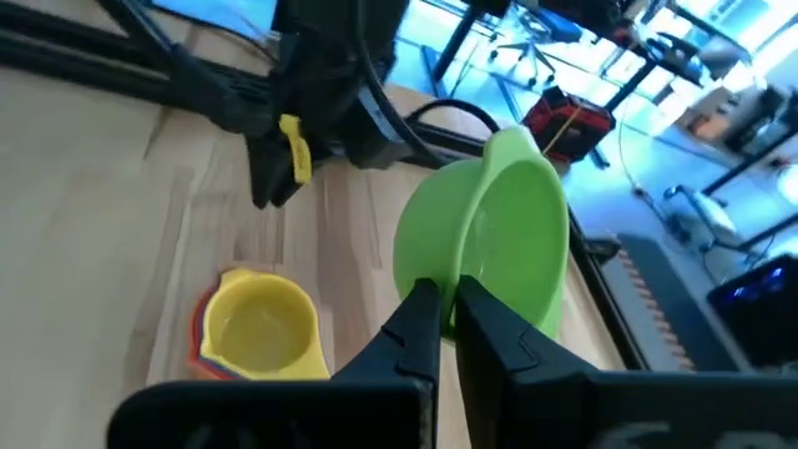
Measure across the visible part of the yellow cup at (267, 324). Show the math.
True size ≈ 7.2 cm
Endpoints: (202, 324), (317, 324)
Size in pixels = 317 − 202 = 115 px
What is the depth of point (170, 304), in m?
0.307
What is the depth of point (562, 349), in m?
0.067
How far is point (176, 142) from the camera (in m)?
0.404
